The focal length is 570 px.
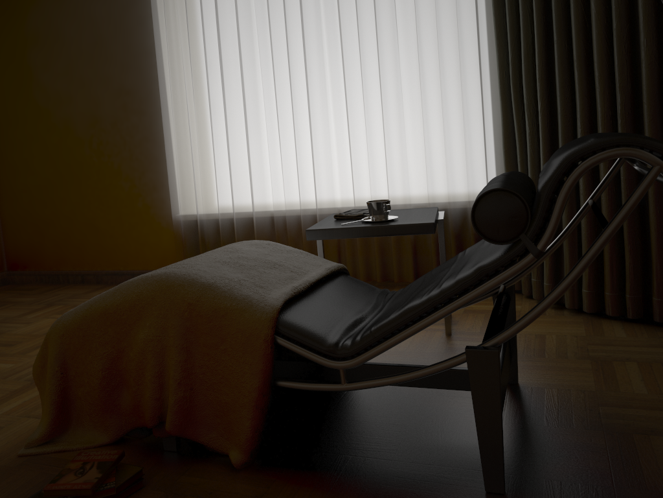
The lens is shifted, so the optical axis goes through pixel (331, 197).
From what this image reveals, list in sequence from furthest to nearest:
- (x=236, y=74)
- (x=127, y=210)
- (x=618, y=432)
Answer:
(x=127, y=210), (x=236, y=74), (x=618, y=432)

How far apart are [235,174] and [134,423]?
80.9 inches

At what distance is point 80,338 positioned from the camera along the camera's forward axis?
1715 mm

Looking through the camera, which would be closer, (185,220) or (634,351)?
(634,351)

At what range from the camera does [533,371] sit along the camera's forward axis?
1.97 metres

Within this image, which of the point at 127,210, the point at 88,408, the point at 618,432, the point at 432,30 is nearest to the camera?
the point at 618,432

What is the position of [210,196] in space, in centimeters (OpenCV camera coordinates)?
(-78, -1, 367)

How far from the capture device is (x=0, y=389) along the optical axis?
2239 millimetres

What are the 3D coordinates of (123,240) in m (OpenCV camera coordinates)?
(-1.47, 0.30, 4.06)

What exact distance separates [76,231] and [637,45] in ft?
12.3

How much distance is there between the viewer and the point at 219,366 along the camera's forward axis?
1.54 m

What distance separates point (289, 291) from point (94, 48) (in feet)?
10.1

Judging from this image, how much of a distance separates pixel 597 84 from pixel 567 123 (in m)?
0.21

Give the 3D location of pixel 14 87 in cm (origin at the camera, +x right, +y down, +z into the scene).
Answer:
(-237, -82, 428)

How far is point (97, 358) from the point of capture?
1697 mm

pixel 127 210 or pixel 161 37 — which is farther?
pixel 127 210

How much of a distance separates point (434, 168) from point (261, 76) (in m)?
1.18

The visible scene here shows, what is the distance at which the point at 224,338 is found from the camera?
1.53m

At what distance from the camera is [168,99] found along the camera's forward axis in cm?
371

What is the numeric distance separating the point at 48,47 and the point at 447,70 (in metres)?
2.90

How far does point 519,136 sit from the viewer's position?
9.14 ft

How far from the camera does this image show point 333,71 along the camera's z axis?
3.29m

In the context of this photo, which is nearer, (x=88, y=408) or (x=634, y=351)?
(x=88, y=408)
